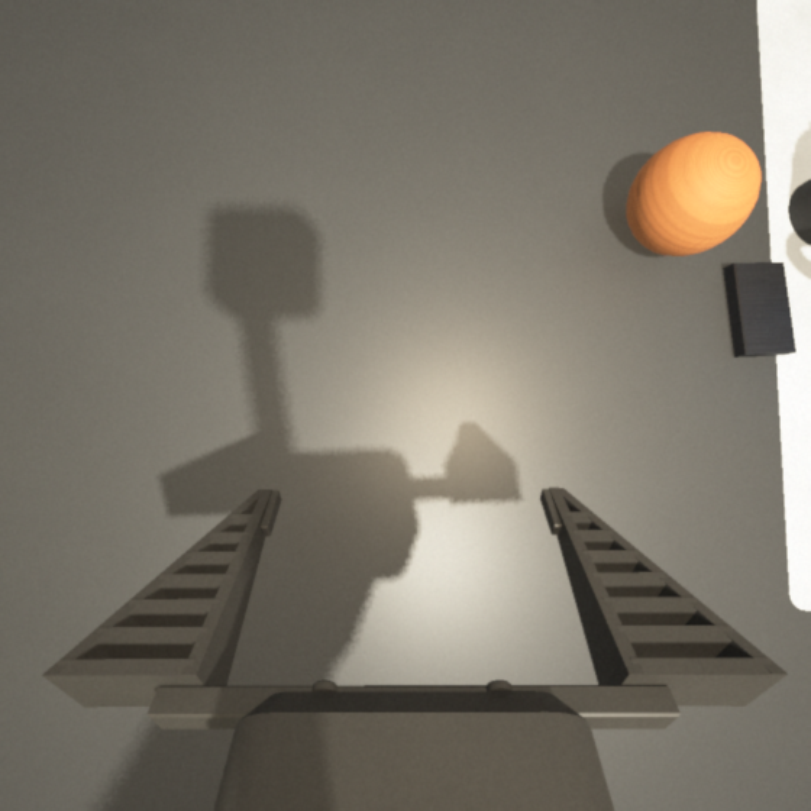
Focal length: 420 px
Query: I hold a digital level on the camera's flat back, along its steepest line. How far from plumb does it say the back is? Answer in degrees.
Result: 83 deg
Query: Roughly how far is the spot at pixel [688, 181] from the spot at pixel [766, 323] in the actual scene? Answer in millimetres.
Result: 101mm
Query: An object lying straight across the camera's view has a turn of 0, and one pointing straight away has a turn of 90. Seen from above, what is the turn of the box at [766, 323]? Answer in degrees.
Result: 87 deg
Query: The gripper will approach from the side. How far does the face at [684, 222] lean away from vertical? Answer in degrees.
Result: 27 deg
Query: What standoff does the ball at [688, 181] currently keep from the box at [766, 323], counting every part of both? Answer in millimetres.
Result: 24mm
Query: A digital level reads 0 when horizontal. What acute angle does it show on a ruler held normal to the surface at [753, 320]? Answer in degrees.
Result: 90 deg
